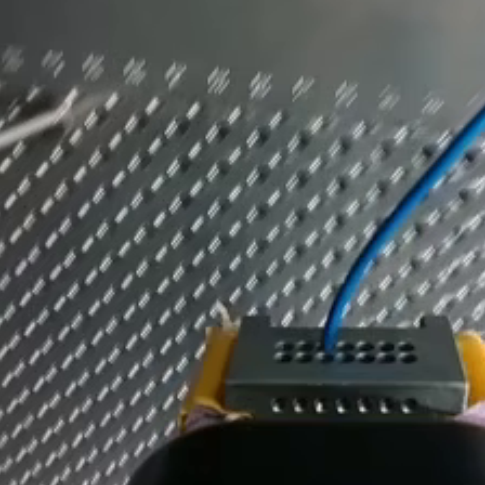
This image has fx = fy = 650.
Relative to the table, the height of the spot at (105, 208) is 0 centimeters.
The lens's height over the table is 30 centimeters.
